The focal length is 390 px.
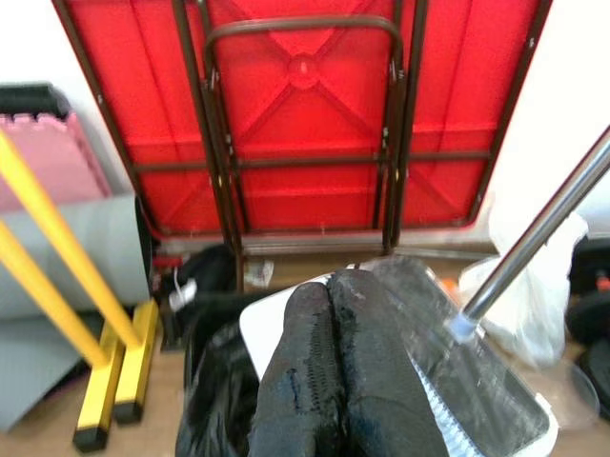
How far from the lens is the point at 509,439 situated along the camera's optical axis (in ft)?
1.15

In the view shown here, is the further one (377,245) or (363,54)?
(377,245)

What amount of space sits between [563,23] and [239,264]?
35.33 inches

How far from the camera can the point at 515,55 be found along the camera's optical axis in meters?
0.75

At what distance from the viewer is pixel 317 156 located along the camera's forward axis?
0.90 meters

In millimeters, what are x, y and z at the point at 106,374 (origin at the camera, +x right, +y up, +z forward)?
(-505, -365, 945)

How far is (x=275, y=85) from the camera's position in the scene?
783 millimetres

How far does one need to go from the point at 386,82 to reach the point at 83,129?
71.7cm

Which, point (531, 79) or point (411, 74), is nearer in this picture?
point (411, 74)

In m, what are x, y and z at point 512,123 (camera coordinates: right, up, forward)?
(0.481, 0.248, 0.927)

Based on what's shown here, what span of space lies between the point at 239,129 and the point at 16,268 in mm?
506

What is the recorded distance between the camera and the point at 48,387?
0.89m

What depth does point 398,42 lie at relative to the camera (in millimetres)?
688

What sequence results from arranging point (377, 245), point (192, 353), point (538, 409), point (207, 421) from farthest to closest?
point (377, 245) > point (192, 353) > point (207, 421) > point (538, 409)

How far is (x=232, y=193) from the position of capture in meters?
0.91

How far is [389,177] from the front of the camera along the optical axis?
87.6 centimetres

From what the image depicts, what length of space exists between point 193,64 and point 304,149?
30.0 cm

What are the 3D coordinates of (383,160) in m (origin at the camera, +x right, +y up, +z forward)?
(0.166, 0.151, 0.888)

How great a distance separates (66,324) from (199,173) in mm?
441

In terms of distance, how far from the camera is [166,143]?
88.0 centimetres

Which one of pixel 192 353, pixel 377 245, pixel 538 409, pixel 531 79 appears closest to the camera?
pixel 538 409

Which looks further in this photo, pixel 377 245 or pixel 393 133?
pixel 377 245

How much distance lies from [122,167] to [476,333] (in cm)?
90.8
